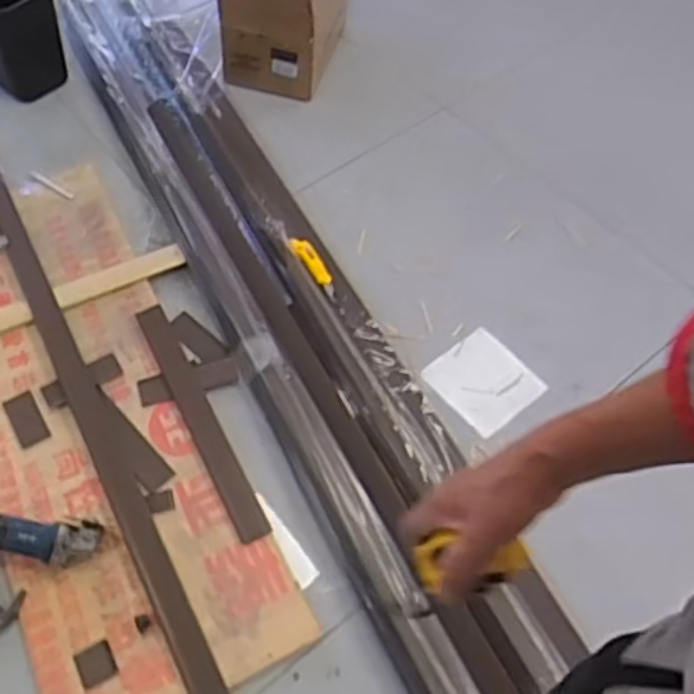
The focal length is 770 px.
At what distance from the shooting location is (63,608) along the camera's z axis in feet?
4.448

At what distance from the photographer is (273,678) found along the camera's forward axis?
1.337 metres

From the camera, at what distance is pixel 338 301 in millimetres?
1738

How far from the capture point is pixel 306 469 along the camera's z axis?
4.931 feet

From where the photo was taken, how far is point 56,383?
5.137 feet

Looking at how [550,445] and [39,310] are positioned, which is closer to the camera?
[550,445]

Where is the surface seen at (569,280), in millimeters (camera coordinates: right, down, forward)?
(497, -160, 1827)

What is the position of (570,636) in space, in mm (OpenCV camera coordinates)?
(367, 475, 1447)

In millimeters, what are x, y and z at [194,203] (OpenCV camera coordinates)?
(-375, -352, 1837)

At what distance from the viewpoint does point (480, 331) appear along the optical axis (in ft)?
5.625

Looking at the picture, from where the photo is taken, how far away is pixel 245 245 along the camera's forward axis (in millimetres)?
1781

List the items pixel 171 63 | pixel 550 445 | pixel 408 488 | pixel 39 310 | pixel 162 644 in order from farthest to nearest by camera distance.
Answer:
pixel 171 63
pixel 39 310
pixel 408 488
pixel 162 644
pixel 550 445

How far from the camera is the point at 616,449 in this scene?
0.549m

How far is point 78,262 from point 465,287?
35.80 inches

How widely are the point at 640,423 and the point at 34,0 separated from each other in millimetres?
1986

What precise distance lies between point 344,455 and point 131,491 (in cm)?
40.7

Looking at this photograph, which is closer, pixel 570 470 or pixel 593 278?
pixel 570 470

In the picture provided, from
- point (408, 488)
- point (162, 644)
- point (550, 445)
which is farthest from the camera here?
point (408, 488)

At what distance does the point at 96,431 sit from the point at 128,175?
716 mm

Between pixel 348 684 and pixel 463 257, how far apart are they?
929 millimetres

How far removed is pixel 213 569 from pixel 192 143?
1.094 metres

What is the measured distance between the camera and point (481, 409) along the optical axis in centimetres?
165.5

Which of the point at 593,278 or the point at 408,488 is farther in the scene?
the point at 593,278
